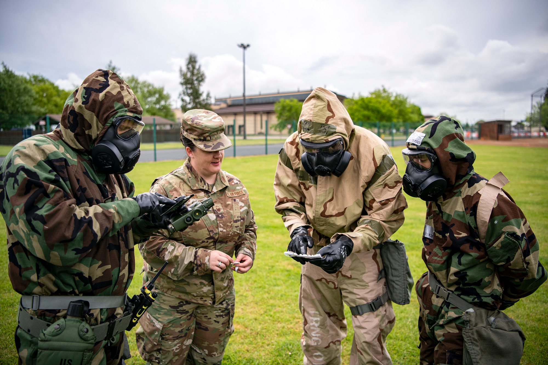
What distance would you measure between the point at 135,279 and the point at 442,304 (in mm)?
4329

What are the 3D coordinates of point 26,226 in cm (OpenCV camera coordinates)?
(-124, 22, 169)

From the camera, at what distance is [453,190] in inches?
98.3

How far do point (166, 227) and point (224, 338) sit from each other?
1233mm

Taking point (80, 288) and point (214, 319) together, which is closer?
point (80, 288)

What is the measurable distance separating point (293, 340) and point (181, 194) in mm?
2192

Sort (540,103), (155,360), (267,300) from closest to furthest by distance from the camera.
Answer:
(155,360), (267,300), (540,103)

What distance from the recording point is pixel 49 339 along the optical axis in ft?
5.84

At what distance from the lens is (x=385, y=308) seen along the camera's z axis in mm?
2834

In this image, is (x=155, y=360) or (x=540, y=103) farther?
(x=540, y=103)

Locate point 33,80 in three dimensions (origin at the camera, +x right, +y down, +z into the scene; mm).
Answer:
(-42608, -18139, 59781)

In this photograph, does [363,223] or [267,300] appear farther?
[267,300]

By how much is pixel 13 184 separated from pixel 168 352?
1702mm

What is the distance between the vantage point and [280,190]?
325cm

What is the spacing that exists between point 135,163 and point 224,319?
4.95ft

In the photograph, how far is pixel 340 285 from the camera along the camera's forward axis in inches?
116

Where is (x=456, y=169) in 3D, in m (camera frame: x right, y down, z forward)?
(1.32, -0.09, 2.44)

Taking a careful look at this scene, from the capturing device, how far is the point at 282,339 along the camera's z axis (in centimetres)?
378

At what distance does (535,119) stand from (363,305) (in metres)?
87.2

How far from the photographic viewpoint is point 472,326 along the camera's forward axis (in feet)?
7.64

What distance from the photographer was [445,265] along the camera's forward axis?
8.23ft

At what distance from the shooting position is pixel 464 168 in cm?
244

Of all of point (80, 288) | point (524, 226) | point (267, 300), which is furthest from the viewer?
point (267, 300)
